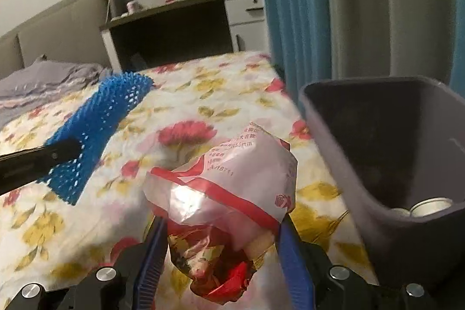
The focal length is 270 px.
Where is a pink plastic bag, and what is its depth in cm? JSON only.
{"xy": [223, 204], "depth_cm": 10.3}
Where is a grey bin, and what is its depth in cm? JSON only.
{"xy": [399, 142], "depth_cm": 35.5}
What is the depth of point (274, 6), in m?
1.06
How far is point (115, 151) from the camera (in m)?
0.35
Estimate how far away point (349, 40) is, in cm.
40.9
